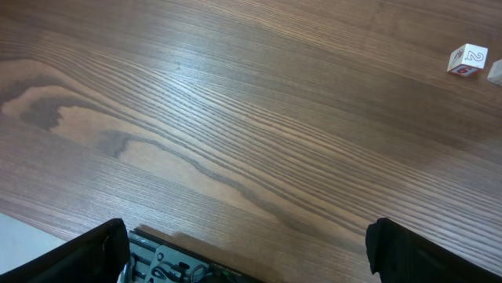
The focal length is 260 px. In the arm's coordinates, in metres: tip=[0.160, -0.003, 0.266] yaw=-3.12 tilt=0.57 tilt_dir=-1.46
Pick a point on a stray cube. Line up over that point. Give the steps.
Stray cube: at (467, 58)
Where the gripper would land: (262, 187)
Gap right in the image ≈ 0.281 m
Gap up in the image ≈ 0.178 m
Image right, in the arm's axes = (cos(yaw), sin(yaw)) = (cos(-3.12), sin(-3.12)) = (-1.000, -0.022)
Image up, in the arm's axes = (-sin(yaw), cos(yaw)) = (0.022, -1.000)
Move = gap right × image right + gap up × image up = 0.281 × (-1.000, -0.022) + 0.178 × (0.022, -1.000) = (-0.277, -0.184) m
New position = tip + move = (0.160, -0.003) + (-0.277, -0.184) = (-0.117, -0.187) m
Length of the move = √((-0.277)² + (-0.184)²) = 0.333 m
Lined up before moving (within 0.02 m)? 0.333 ≥ 0.02, so no
